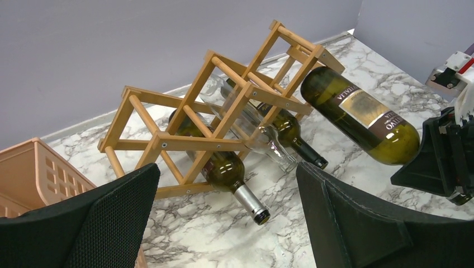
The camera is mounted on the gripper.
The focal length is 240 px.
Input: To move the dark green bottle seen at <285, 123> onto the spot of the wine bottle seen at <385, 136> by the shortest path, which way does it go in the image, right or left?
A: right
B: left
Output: A
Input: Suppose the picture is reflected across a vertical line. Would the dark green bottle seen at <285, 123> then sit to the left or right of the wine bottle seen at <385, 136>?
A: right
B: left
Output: A
